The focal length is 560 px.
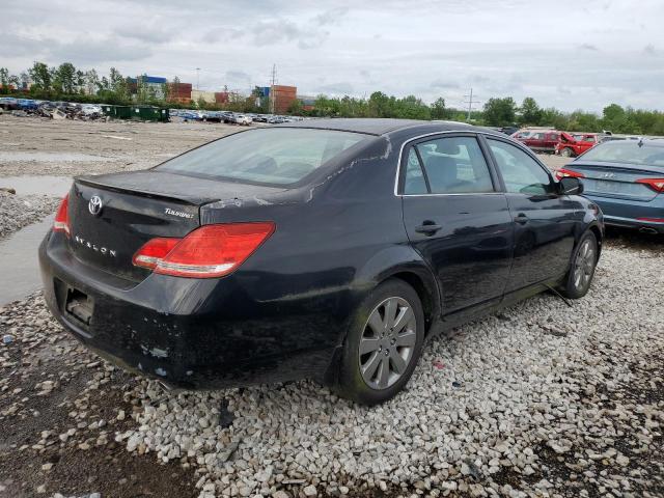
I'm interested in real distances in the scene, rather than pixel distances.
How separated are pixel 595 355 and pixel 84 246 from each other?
3567mm

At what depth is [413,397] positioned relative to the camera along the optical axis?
336 centimetres

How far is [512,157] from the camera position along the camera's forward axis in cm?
445

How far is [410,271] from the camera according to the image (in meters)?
3.12

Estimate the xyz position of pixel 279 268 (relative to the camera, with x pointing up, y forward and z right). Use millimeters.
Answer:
(-86, 2514, -234)

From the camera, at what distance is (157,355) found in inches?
97.2

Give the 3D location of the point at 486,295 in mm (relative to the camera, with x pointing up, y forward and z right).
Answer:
(-321, 3902, 1070)

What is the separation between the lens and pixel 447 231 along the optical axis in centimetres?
343

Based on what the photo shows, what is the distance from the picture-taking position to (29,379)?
3400 millimetres

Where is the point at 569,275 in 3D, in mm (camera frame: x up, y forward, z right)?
(-243, 5164, 2179)

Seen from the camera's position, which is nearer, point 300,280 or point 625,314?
point 300,280

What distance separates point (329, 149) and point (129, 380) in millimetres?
1841

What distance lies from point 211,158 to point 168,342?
1.53 m

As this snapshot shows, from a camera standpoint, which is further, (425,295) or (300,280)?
(425,295)

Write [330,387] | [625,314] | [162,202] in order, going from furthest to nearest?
[625,314] → [330,387] → [162,202]

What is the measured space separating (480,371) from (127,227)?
8.01 ft

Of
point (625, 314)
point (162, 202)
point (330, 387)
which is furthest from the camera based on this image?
point (625, 314)

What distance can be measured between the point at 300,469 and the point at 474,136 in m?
2.63

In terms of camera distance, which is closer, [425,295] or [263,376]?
[263,376]

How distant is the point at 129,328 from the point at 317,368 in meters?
0.92

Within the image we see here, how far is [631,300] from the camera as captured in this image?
220 inches

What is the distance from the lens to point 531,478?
2707 mm

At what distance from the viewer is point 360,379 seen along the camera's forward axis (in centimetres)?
300
